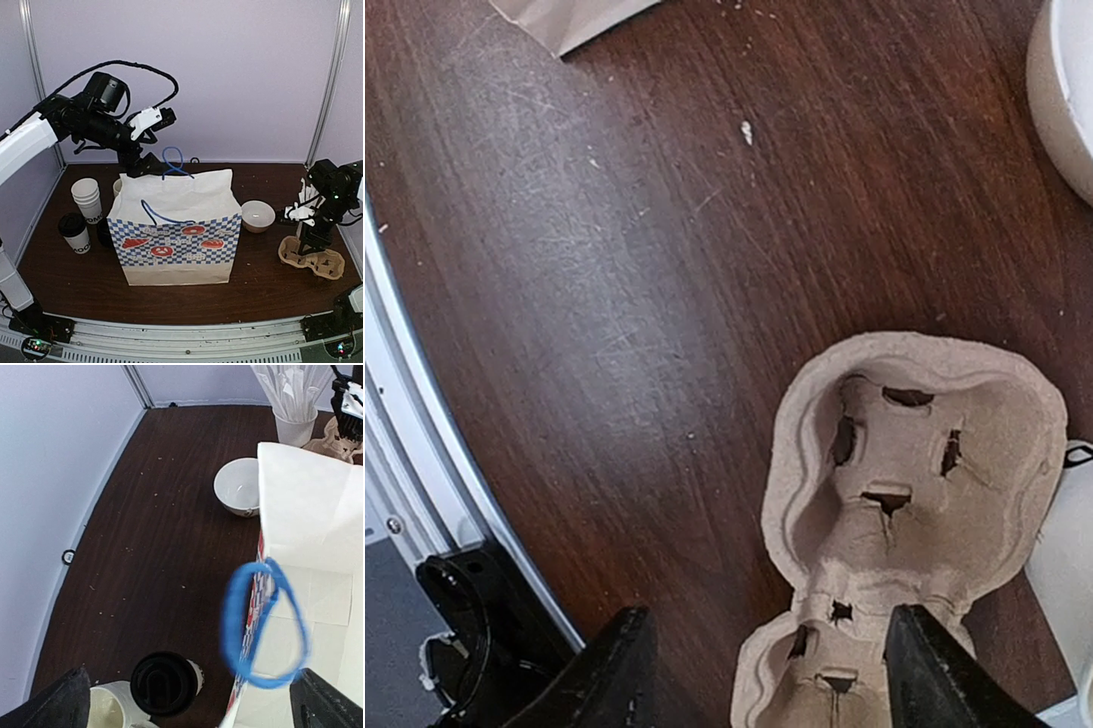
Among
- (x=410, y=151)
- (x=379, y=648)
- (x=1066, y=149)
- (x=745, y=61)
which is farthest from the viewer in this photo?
(x=379, y=648)

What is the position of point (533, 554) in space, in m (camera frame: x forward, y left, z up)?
(0.239, 0.101, -0.097)

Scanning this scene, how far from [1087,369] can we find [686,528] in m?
0.196

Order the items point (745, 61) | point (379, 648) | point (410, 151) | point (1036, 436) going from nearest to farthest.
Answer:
point (1036, 436) < point (745, 61) < point (410, 151) < point (379, 648)

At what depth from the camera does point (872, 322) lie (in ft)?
0.647

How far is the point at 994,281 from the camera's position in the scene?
7.39 inches

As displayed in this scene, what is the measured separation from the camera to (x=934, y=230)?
0.187 metres

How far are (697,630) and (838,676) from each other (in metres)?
0.077

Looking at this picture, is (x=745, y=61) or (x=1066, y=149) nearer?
(x=1066, y=149)

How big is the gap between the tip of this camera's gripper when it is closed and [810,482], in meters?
0.082

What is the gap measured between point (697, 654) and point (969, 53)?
0.312 m

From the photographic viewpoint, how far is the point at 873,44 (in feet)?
0.569

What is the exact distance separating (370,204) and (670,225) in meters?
0.164

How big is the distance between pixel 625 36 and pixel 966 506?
9.50 inches

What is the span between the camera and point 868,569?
17.7 cm

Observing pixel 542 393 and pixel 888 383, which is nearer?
pixel 888 383

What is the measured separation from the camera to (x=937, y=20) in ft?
0.549

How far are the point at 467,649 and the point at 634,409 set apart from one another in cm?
20.6

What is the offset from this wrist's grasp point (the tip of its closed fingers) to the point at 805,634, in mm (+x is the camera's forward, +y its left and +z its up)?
(137, -29, -80)

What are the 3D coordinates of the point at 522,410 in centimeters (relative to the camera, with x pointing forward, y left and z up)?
(22.2, 9.5, -2.1)

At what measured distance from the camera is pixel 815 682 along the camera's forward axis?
0.231m

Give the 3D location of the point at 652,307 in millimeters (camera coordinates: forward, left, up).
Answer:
(206, 31, 23)

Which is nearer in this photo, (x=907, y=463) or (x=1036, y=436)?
(x=1036, y=436)

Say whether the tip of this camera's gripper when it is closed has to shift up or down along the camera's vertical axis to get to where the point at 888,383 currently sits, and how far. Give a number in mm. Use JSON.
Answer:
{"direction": "up", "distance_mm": 47}

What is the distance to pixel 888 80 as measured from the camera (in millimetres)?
176

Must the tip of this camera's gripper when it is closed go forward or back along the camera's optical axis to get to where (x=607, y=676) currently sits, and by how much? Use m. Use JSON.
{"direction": "back", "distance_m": 0.021}

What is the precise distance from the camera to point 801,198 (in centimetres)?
19.0
